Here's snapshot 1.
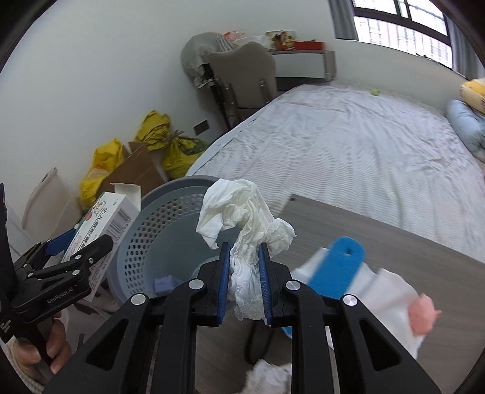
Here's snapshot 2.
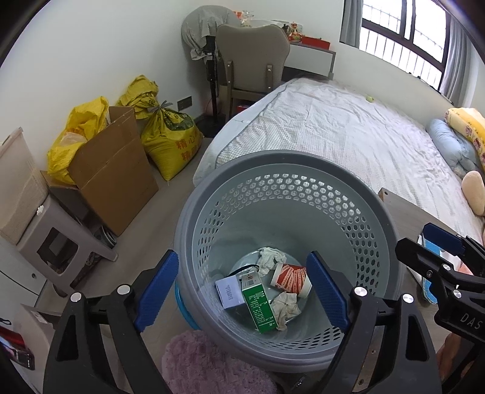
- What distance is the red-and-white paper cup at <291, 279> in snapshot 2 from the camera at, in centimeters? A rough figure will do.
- 34 cm
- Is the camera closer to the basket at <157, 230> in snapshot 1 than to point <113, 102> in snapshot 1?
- Yes
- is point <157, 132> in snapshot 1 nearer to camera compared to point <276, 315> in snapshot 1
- No
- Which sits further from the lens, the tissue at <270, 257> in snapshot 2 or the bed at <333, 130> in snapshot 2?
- The bed
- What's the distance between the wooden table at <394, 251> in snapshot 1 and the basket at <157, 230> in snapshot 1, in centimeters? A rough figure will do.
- 44 cm
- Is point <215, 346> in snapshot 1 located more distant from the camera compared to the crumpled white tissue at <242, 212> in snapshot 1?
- Yes
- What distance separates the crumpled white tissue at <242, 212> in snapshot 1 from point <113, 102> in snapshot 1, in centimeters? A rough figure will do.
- 131 cm
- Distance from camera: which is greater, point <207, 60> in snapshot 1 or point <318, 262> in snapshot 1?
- Point <207, 60> in snapshot 1
